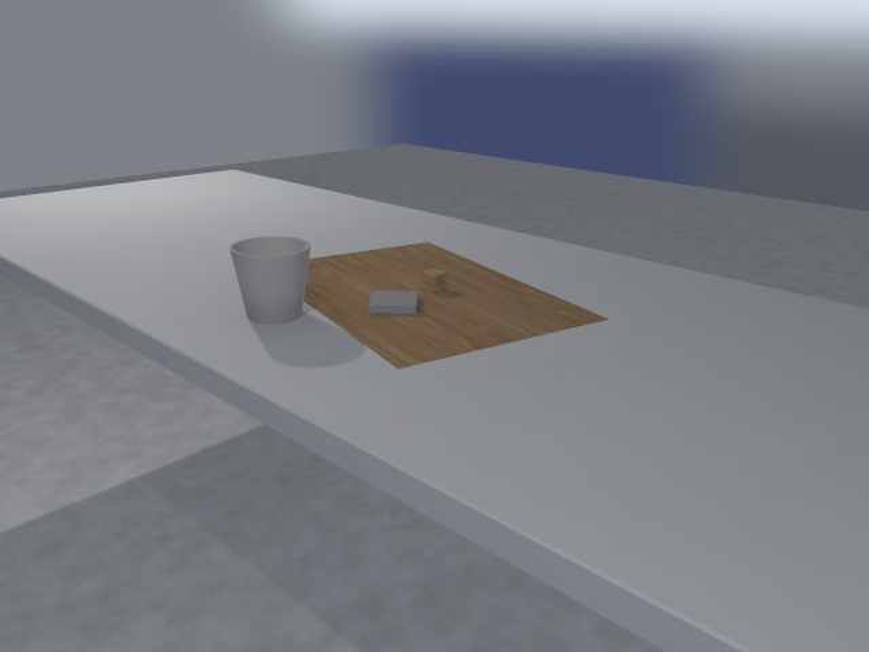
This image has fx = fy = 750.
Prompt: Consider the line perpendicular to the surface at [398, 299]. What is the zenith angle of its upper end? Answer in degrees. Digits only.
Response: 1

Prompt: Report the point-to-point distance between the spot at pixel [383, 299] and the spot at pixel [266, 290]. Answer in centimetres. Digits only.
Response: 14

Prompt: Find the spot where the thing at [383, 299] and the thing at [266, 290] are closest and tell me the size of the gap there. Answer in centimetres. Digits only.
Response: 7

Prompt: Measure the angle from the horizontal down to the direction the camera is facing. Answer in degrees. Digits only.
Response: 21

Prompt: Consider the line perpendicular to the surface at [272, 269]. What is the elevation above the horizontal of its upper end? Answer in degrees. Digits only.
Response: 9

